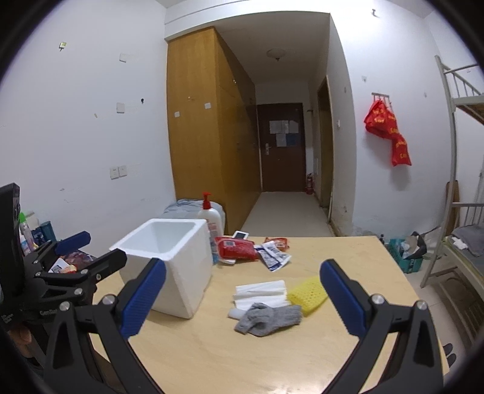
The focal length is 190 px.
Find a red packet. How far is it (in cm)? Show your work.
Pixel: (237, 247)
Edge pixels: (217, 247), (255, 249)
Span in the image = sqrt((255 - 217)^2 + (249 - 247)^2) = 38 px
Physical span ≈ 11.1 cm
Distance from the camera = focal length * physical span / span in the image = 190 * 11.1 / 38 = 55.5 cm
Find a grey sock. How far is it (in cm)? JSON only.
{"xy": [267, 318], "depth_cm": 28.5}
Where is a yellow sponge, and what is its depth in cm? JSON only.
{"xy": [307, 294], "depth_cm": 33.4}
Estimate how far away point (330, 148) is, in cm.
261.9
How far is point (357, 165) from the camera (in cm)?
136.3
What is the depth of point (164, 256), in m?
0.287
